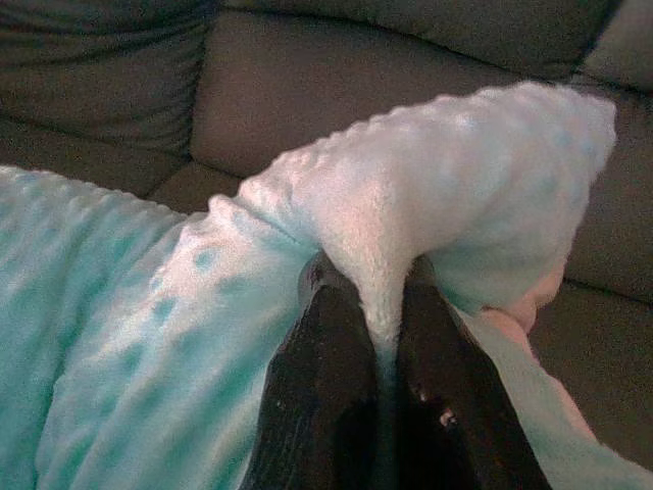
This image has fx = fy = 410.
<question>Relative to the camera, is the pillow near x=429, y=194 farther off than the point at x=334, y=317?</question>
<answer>yes</answer>
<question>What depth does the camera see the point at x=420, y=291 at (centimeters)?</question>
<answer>It's roughly 7.1 centimeters from the lens.</answer>
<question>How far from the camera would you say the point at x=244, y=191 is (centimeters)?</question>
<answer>13.8 centimeters.</answer>
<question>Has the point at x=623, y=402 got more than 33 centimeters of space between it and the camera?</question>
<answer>yes</answer>
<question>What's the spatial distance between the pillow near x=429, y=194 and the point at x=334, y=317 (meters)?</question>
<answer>About 0.039 meters, straight-line.</answer>
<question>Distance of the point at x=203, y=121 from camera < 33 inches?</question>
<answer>yes</answer>
